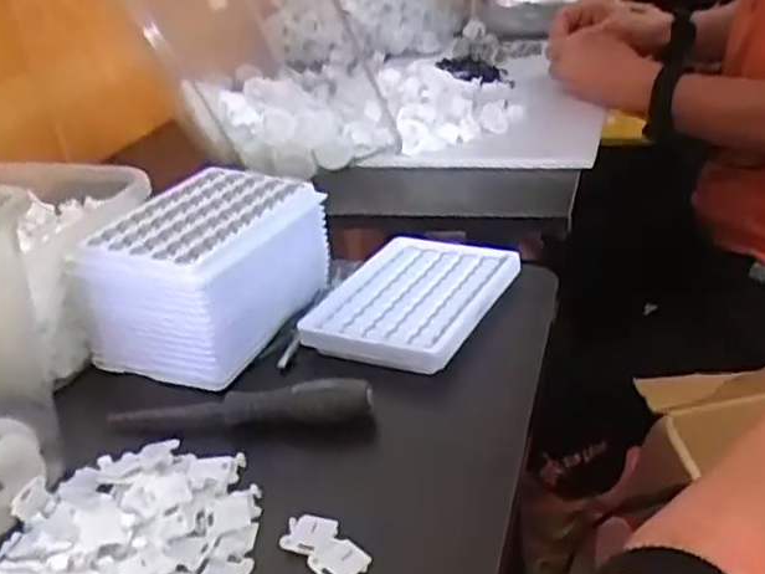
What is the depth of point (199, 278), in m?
0.460
